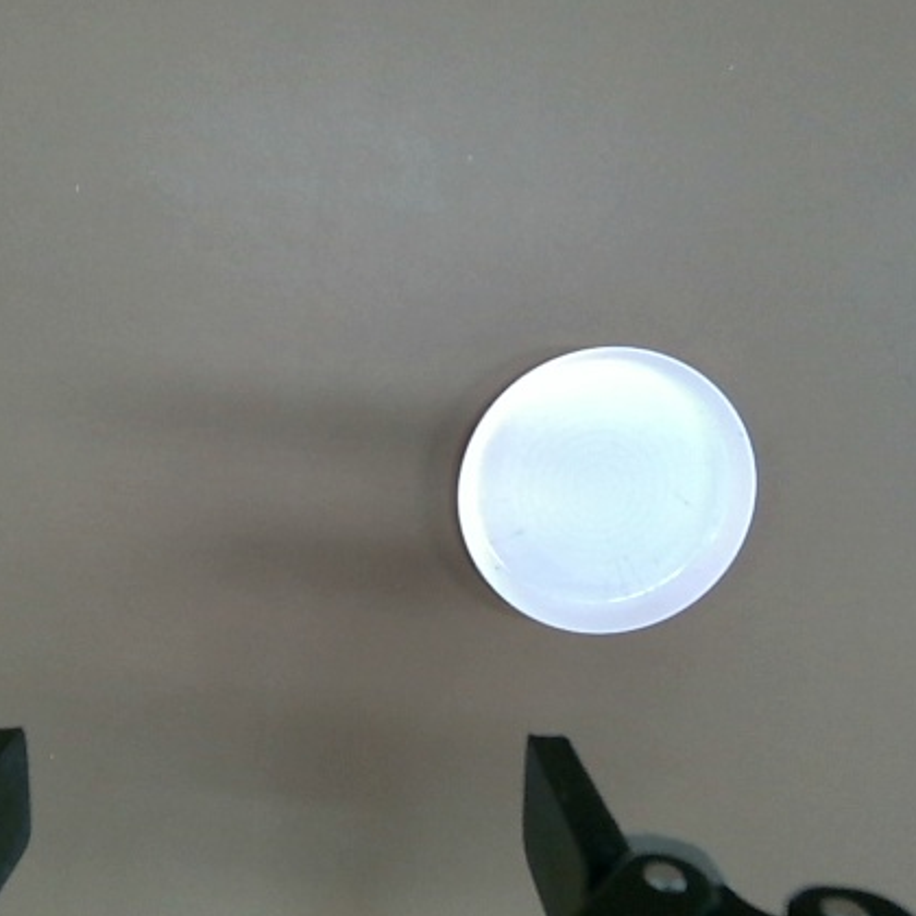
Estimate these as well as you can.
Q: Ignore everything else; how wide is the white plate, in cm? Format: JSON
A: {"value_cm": 19}
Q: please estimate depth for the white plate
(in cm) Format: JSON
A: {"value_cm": 54}
